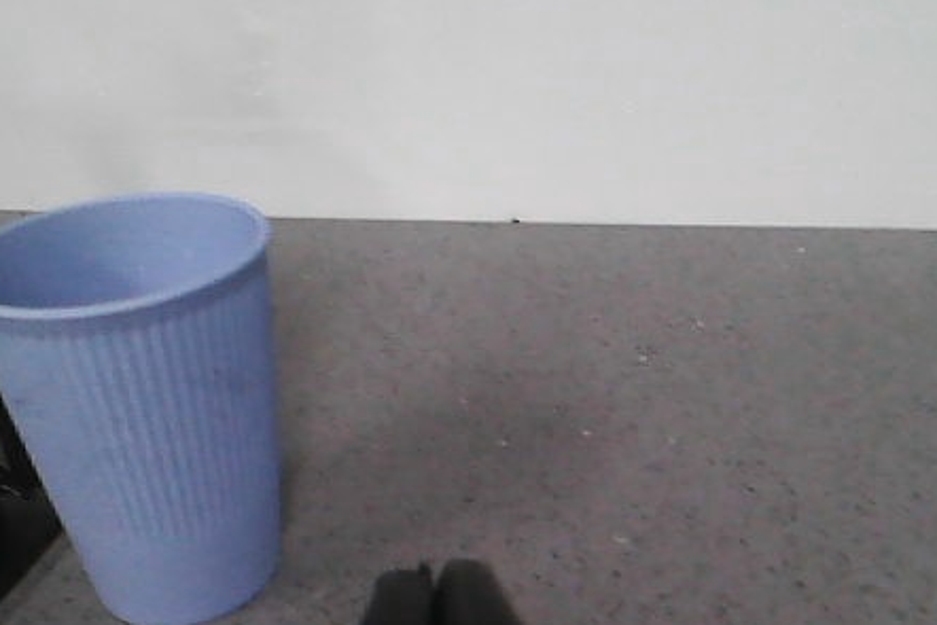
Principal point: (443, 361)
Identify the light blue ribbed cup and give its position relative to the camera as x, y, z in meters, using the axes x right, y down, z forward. -0.075, -0.011, 0.239
